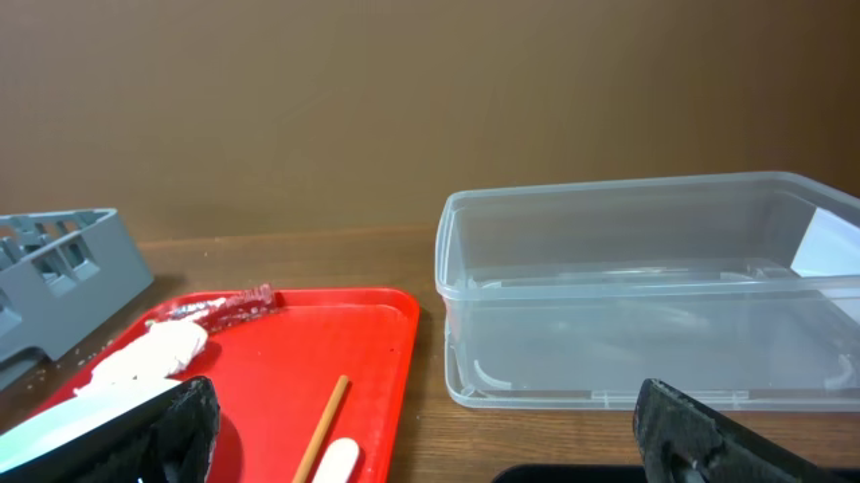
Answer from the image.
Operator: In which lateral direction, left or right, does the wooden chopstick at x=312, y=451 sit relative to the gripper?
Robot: Should be left.
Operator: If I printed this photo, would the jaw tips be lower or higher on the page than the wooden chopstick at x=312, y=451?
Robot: In the photo, the jaw tips appear higher than the wooden chopstick at x=312, y=451.
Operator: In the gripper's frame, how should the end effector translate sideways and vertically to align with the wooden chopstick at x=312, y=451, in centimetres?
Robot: You'd move 7.8 centimetres left and 18.1 centimetres down.
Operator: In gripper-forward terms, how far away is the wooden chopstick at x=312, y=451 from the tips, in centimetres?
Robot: 13.5 centimetres more.
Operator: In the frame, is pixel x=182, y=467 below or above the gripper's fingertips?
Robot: In the frame, pixel x=182, y=467 is below the gripper's fingertips.
